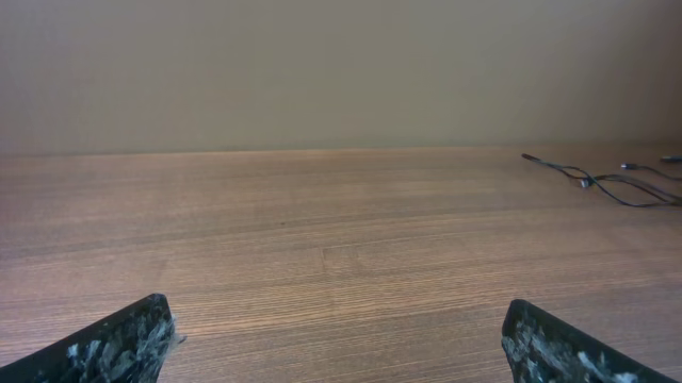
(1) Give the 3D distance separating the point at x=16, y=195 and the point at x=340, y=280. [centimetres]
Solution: 44.1
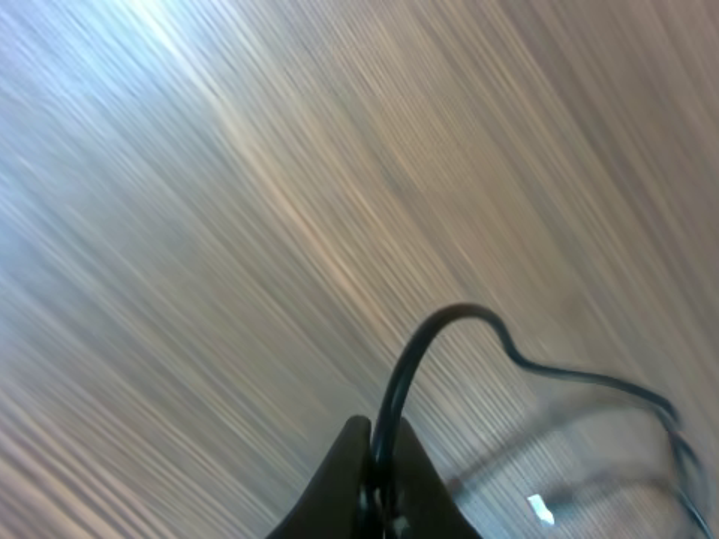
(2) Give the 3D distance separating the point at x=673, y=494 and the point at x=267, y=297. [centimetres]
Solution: 26.6
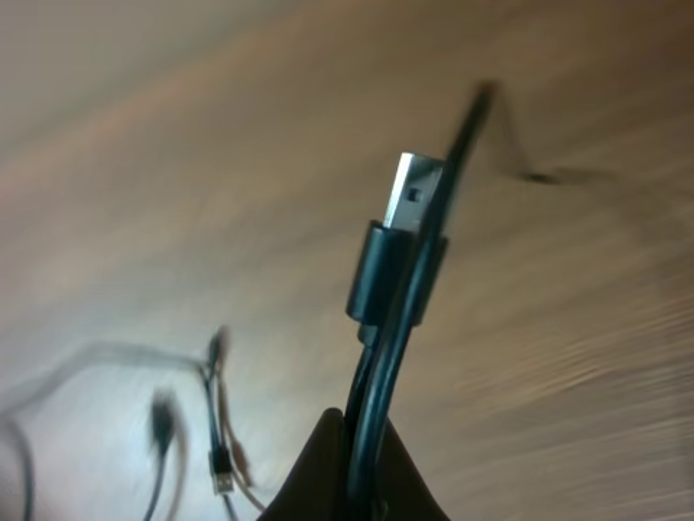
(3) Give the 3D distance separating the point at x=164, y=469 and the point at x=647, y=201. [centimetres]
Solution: 37.0
